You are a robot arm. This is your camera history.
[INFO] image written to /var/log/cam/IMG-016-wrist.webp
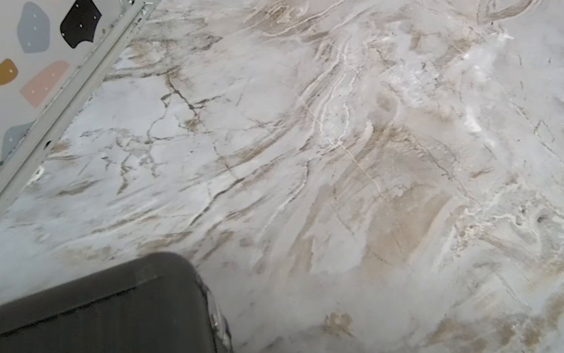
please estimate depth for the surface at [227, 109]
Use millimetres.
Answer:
about 285 mm
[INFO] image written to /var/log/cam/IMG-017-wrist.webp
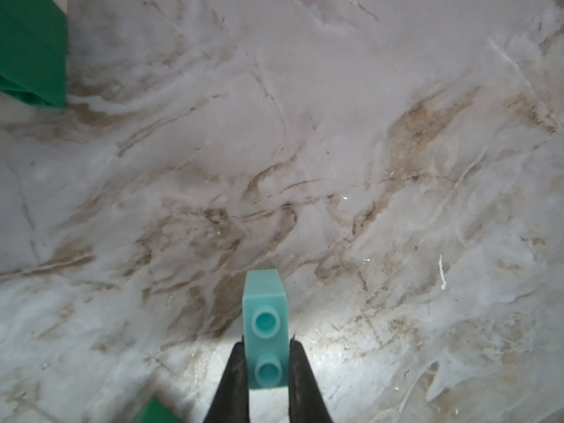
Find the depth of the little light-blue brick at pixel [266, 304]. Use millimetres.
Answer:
about 82 mm
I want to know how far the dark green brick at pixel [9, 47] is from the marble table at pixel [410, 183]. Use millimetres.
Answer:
about 176 mm
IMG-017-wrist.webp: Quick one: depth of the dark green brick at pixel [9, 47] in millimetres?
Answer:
about 80 mm
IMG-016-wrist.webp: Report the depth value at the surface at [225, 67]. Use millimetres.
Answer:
about 317 mm
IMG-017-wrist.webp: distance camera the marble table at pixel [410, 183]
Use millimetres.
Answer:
about 131 mm
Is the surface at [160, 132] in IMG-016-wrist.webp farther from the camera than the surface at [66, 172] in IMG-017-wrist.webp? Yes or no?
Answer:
yes
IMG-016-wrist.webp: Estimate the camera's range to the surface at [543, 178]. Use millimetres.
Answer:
about 213 mm
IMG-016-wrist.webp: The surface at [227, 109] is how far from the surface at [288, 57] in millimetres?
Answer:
about 67 mm
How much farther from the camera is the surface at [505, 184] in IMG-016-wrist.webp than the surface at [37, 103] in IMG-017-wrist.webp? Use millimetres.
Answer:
115 mm
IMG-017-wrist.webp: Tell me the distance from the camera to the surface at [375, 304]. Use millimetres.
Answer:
about 129 mm
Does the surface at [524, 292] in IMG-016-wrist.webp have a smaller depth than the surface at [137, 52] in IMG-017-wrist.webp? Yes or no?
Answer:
no
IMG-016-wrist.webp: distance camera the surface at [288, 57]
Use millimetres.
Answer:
about 315 mm
